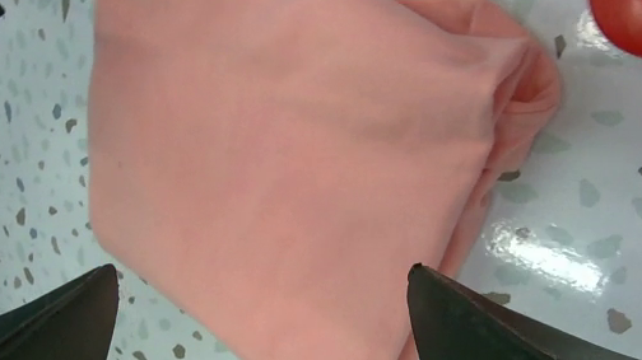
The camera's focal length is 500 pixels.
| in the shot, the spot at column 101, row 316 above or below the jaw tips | Below. |
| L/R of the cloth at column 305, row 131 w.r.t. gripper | Right. |
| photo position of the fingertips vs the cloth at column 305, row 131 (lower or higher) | Lower. |
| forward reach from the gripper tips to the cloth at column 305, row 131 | 11.7 cm. |
